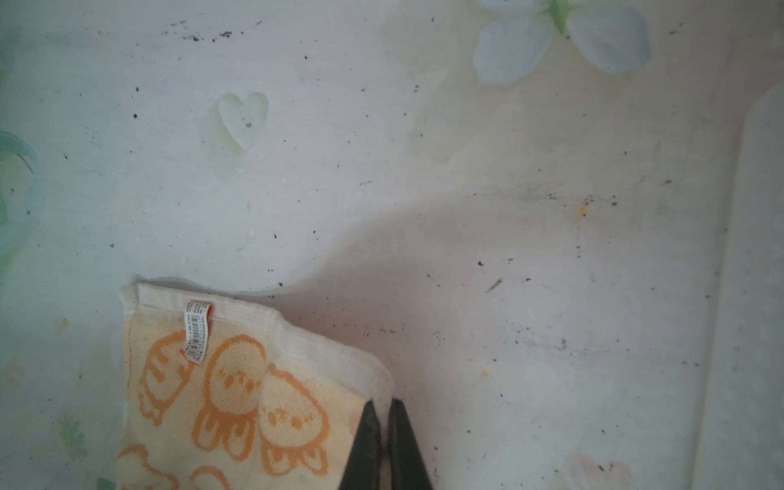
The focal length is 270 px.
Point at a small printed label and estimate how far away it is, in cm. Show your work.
Position in the image: (197, 310)
Edges: (191, 362), (198, 302)
Apparent size = sqrt((198 - 191)^2 + (362 - 302)^2) = 60 px
Real size: about 3.9 cm
Distance from the camera = focal length * real size / apparent size = 270 * 3.9 / 60 = 17.6 cm
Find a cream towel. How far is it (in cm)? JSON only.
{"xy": [249, 419], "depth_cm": 17.8}
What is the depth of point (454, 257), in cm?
16.2
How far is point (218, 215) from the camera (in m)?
0.180
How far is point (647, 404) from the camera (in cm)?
15.4
